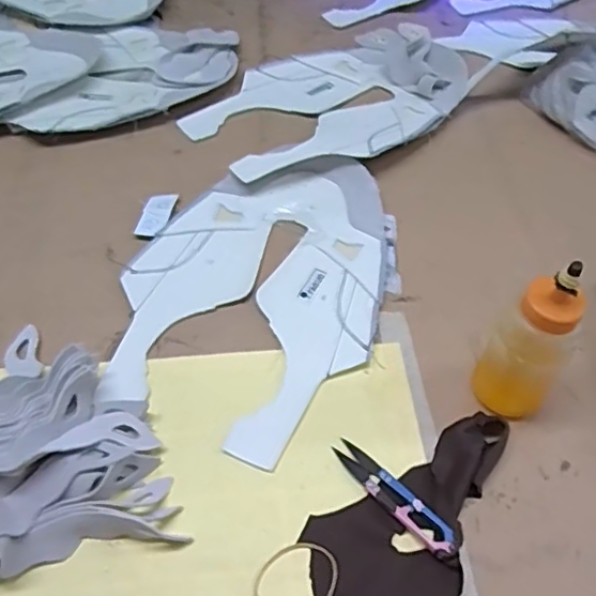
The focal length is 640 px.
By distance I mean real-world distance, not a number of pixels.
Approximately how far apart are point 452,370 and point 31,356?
1.013 ft

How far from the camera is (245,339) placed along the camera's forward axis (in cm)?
48.2

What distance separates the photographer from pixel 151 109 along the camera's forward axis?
2.048 feet

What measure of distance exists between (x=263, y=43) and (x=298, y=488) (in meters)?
0.51

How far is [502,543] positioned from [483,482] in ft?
0.13

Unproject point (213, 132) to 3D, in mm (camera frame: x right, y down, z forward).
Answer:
(-82, -162, 625)

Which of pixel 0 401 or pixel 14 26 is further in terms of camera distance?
pixel 14 26

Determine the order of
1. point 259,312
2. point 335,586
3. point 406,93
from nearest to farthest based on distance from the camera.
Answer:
point 335,586 → point 259,312 → point 406,93

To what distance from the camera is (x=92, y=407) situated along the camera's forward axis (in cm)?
42.4

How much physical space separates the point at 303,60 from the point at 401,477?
1.540 feet

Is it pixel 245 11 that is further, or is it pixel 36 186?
pixel 245 11

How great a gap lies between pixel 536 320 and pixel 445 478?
4.71 inches

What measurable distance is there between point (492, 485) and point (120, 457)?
242mm

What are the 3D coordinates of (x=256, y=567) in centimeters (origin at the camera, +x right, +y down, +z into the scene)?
(-2.5, 16.4, 38.4)

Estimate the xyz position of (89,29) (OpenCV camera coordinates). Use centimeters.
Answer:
(-22.6, -29.1, 69.6)

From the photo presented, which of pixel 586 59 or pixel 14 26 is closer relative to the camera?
pixel 586 59

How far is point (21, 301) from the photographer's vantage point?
0.50 meters

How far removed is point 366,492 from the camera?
1.358 feet

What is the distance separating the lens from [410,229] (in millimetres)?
558

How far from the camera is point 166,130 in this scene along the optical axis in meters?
0.62

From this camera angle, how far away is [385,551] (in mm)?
390

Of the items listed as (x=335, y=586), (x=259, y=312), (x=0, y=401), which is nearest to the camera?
(x=335, y=586)

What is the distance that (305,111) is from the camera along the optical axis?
2.119ft
